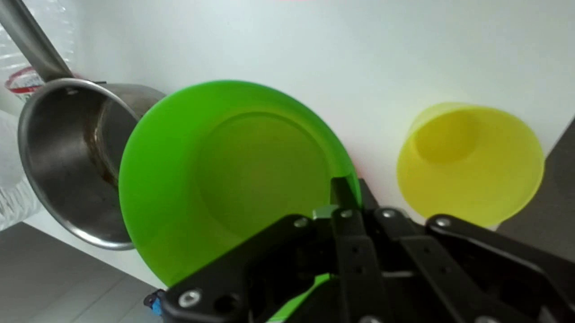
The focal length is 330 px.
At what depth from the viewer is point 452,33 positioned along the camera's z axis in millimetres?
242

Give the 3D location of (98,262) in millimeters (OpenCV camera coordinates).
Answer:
(-536, 276, 923)

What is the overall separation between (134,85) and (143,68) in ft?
0.12

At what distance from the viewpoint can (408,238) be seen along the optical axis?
10.4cm

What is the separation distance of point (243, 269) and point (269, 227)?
2.5 centimetres

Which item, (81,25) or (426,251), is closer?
(426,251)

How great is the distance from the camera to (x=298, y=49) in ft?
0.91

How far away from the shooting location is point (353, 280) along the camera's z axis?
0.08 metres

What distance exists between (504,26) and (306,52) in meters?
0.14

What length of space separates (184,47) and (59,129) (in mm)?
143

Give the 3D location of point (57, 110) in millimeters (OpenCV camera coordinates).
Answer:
(-211, -48, 299)

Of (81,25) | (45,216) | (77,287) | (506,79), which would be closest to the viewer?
(506,79)

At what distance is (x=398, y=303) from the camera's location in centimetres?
8.5

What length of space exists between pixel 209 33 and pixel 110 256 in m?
0.32

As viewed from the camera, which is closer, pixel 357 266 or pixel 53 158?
pixel 357 266

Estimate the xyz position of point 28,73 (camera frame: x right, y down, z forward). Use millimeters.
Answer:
(-249, -86, 316)

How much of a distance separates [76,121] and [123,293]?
711 millimetres

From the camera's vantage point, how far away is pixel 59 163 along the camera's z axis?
320 millimetres

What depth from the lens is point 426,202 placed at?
21.6 centimetres

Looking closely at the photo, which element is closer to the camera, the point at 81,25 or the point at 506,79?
the point at 506,79

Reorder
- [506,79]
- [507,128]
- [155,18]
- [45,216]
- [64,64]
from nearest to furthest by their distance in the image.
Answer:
1. [507,128]
2. [506,79]
3. [64,64]
4. [155,18]
5. [45,216]

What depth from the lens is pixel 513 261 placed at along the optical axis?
100mm

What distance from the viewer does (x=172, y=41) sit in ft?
1.01
